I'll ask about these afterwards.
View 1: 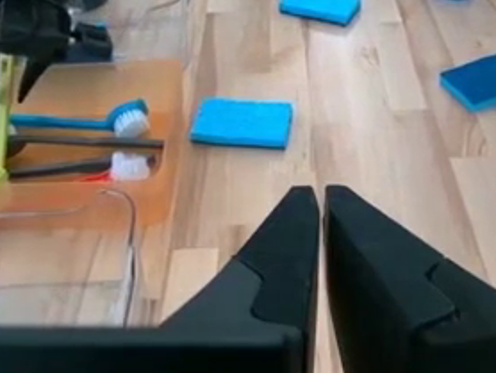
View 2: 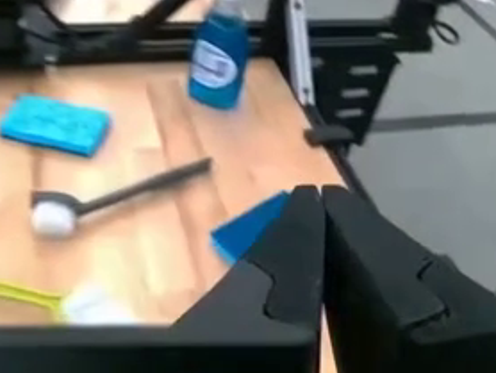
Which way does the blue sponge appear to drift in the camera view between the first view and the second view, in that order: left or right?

Left.

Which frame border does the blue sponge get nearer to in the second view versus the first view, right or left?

Left.

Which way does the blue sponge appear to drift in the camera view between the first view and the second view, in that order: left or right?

Left.

